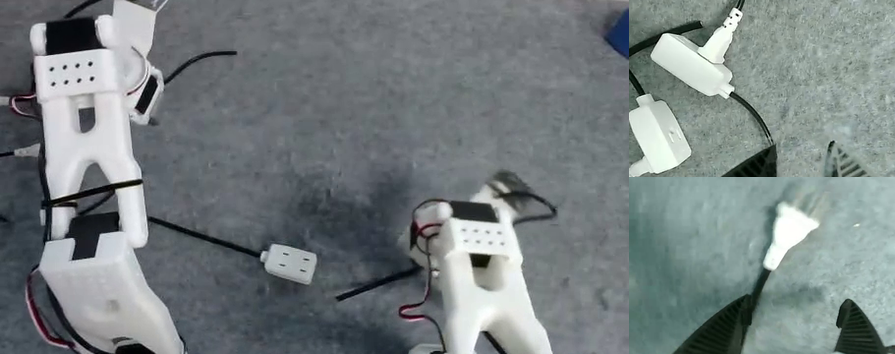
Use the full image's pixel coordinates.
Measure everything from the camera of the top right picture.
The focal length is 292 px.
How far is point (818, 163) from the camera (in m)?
0.22
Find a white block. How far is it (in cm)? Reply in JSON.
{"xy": [659, 136], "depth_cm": 20.3}
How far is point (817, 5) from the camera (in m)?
0.20
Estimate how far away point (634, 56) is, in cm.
22.0
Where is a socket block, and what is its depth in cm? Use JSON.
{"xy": [691, 65], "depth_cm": 18.8}
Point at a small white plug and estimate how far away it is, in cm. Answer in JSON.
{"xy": [721, 35], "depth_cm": 19.1}
